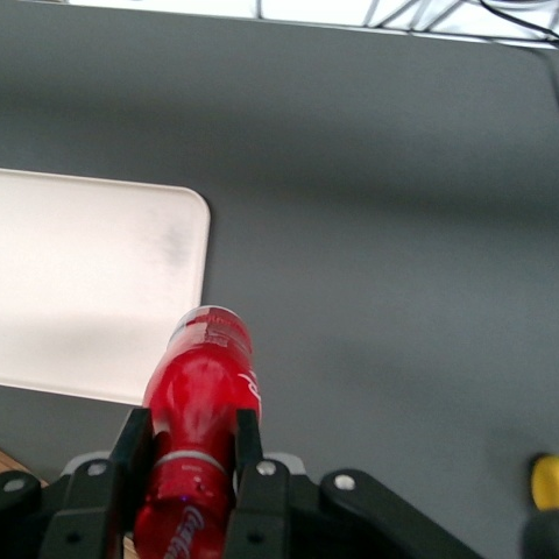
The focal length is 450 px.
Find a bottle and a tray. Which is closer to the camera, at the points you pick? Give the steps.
Bottle: pixel (200, 402), depth ≈ 14.9 cm
Tray: pixel (12, 280), depth ≈ 55.9 cm
Comparison: 14.9 < 55.9
Answer: bottle
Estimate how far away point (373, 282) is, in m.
0.531
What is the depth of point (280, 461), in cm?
11.5
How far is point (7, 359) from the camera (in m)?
0.561
